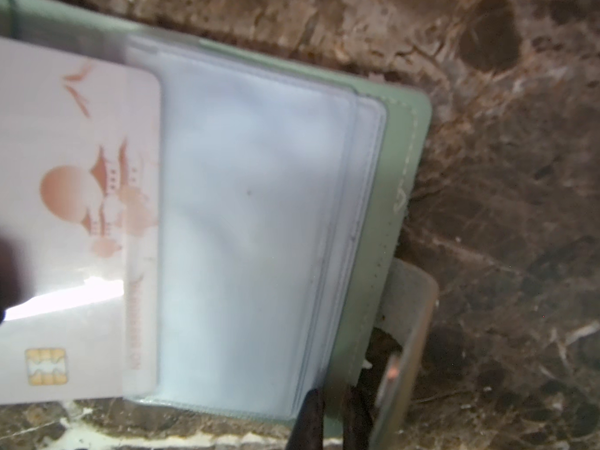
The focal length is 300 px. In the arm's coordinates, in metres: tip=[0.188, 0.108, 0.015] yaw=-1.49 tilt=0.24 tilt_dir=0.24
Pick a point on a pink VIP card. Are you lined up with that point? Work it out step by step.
Pink VIP card: at (35, 124)
Going straight down, the gripper lands at: (327, 403)
Error right in the image ≈ -0.067 m
Error up in the image ≈ 0.079 m
Image right, in the arm's axes = (cos(yaw), sin(yaw)) = (cos(-1.49), sin(-1.49)) = (0.081, -0.997)
Image up, in the arm's axes = (-sin(yaw), cos(yaw)) = (0.997, 0.081)
Move = error right × image right + error up × image up = -0.067 × (0.081, -0.997) + 0.079 × (0.997, 0.081) = (0.073, 0.073) m
Goal = tip + move = (0.188, 0.108) + (0.073, 0.073) = (0.261, 0.181) m
Length of the move = √(0.073² + 0.073²) = 0.103 m
Lined up (within 0.02 m)? 0.103 ≥ 0.02, so no
